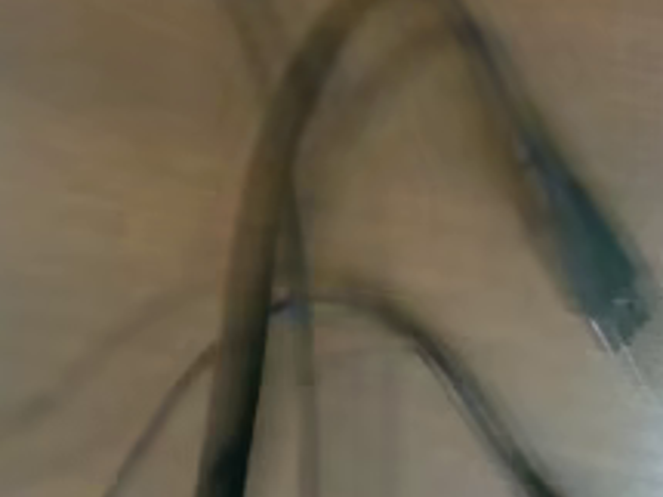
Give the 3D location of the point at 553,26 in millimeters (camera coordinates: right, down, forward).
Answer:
(44, -44, 214)

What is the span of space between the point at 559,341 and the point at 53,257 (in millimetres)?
118

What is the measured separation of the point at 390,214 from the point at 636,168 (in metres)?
0.052

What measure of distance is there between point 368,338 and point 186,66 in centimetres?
7.4

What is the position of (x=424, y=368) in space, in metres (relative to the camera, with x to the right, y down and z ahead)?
(0.021, 0.028, 0.235)

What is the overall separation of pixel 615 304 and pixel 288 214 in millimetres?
75

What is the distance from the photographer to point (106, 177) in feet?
0.744

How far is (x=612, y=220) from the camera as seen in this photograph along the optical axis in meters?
0.224

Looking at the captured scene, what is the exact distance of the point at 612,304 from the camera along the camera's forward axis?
9.02 inches

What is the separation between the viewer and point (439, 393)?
23.7cm

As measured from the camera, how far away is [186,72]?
22.0cm

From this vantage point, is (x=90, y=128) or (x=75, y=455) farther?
(x=75, y=455)

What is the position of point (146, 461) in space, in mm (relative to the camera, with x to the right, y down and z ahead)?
(-47, 54, 245)

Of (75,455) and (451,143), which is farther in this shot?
(75,455)

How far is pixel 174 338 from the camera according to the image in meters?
0.236

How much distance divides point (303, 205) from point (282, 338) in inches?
1.26

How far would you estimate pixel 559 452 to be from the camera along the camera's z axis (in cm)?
23.9

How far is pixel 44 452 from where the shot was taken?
246 millimetres

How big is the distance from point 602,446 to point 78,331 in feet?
0.415

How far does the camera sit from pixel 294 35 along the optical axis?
217mm
